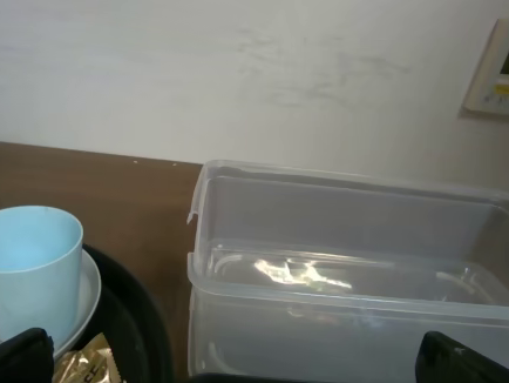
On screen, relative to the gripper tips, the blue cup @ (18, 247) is higher.
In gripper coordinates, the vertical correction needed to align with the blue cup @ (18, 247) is 7.5 centimetres down.
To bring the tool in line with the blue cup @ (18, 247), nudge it left.
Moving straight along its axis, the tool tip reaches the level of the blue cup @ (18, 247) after 17.9 centimetres.
